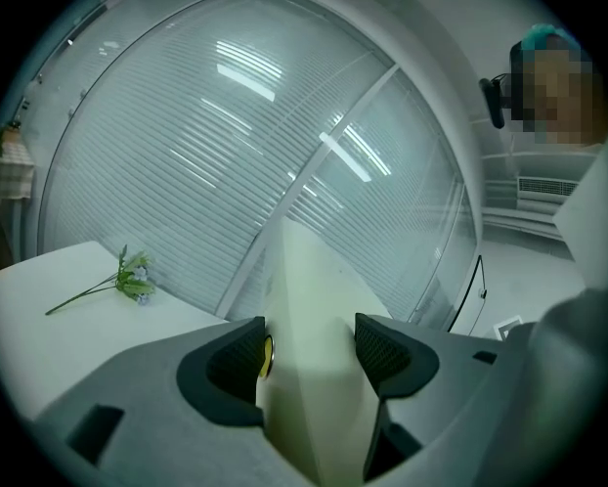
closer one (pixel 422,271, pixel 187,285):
Pixel 187,285.
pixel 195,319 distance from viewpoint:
363 millimetres.
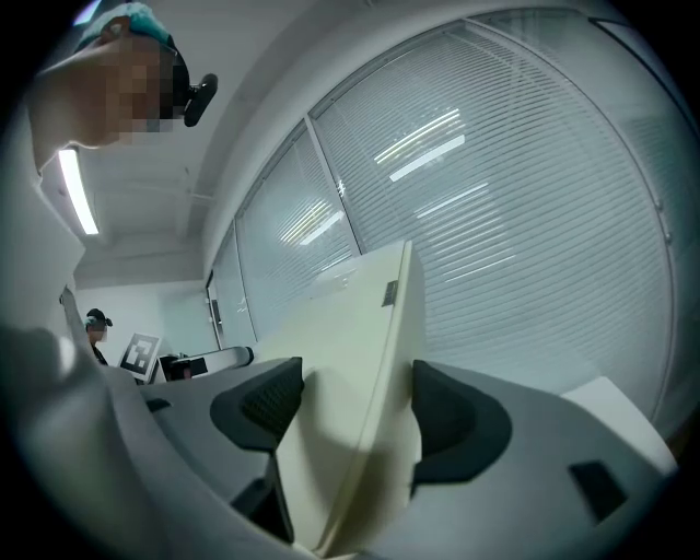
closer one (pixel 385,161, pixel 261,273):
Pixel 385,161.
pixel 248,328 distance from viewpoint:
1264 millimetres.
